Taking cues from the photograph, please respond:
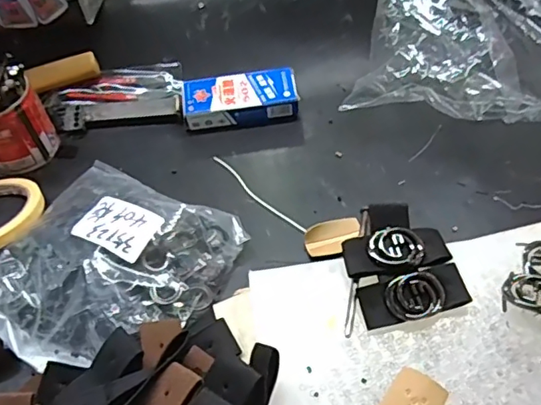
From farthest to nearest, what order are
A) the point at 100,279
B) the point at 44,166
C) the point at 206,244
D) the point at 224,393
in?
the point at 44,166 > the point at 206,244 > the point at 100,279 > the point at 224,393

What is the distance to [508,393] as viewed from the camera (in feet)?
0.92

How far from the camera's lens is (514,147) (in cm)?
44.9

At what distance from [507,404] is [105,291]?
24.7 cm

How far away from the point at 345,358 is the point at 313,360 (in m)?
0.02

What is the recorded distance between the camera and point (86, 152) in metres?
0.49

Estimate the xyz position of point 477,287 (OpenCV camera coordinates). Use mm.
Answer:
(124, 51, 320)

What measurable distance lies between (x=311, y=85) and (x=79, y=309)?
0.30 m

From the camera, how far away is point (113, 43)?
515 millimetres

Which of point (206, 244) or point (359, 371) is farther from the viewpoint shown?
point (206, 244)

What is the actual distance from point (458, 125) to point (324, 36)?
15.7 cm

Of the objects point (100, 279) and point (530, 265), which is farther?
point (100, 279)

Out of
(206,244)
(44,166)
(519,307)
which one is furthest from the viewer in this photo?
(44,166)

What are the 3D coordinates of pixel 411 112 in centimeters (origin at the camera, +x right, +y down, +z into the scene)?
(13.1, -8.4, 49.6)

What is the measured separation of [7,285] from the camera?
37.9cm

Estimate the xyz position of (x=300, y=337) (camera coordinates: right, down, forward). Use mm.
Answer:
(17, 78, 307)

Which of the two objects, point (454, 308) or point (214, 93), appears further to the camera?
point (214, 93)

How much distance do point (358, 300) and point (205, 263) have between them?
12.5 centimetres

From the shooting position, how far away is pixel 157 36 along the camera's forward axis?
1.697 feet

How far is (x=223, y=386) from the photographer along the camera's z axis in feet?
0.90

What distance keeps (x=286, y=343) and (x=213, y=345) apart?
47 millimetres

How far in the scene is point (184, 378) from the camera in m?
0.27

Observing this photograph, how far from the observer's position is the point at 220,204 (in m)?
0.43
